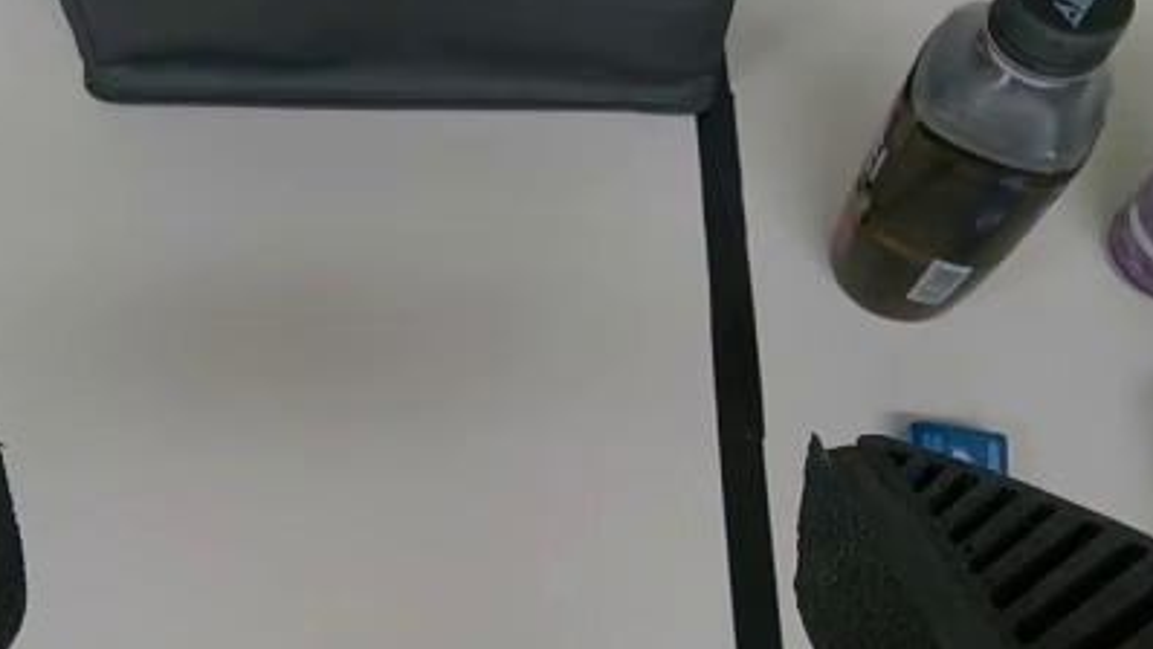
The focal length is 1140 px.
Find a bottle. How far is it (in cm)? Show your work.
Pixel: (1000, 108)
Opposite edges: (903, 93), (1074, 178)
Span in pixels = √((1074 - 903)² + (178 - 93)²) = 191 px
Real span ≈ 6.6 cm
Depth = focal length × real span / span in pixels = 1140 × 6.6 / 191 = 39.4 cm
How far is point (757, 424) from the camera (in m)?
0.476
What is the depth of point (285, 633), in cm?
43.6
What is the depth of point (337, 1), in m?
0.488
